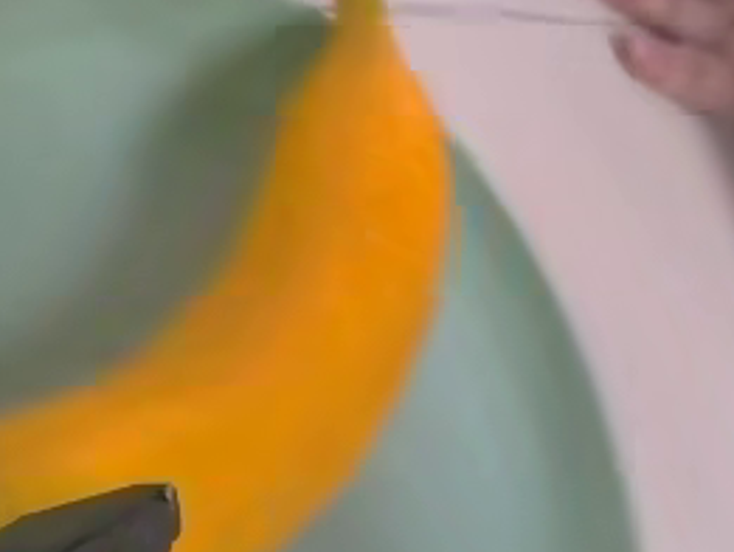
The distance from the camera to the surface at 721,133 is 0.545 meters.
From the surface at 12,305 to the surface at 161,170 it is 0.048 meters.
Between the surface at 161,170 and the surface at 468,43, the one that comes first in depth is the surface at 161,170.
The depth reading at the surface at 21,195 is 0.185 meters.
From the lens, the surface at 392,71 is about 0.224 meters away.
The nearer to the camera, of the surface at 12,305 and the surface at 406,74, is the surface at 12,305.
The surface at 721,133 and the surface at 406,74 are 0.359 meters apart.
